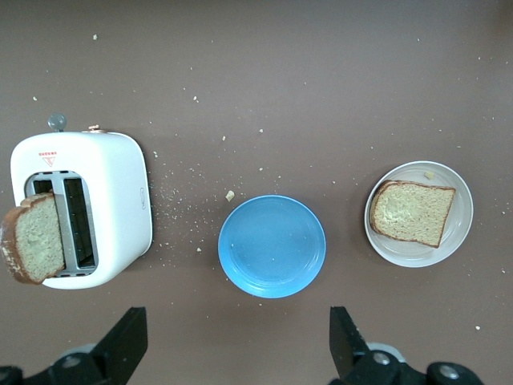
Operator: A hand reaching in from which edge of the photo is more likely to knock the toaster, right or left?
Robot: left
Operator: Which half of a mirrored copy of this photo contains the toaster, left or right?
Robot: right
